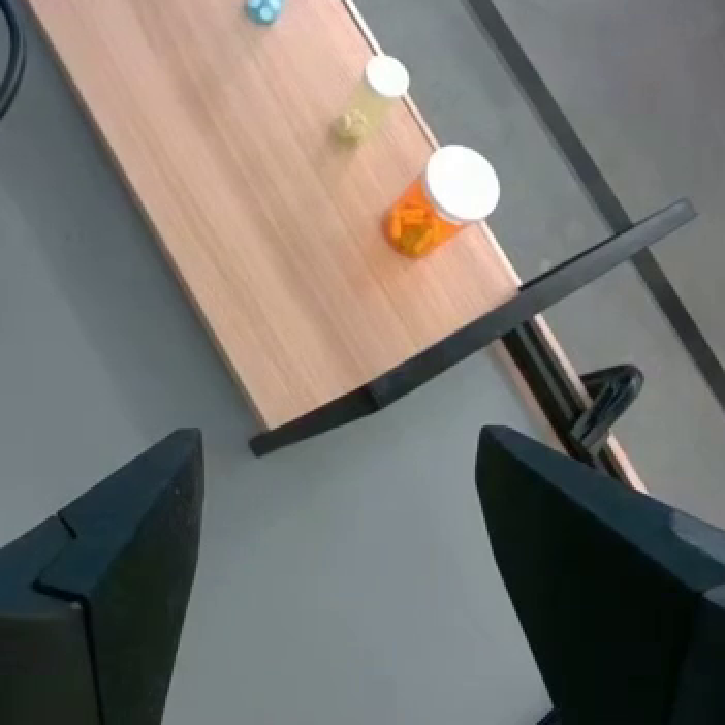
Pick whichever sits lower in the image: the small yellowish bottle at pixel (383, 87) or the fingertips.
the fingertips

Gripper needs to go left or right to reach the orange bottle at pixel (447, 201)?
right

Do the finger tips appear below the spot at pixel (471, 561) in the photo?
no

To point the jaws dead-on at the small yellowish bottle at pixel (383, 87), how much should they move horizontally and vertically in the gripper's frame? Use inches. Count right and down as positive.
[1.6, -2.4]

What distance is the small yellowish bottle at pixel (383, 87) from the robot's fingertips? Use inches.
12.4

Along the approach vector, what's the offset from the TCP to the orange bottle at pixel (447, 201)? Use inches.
10.6

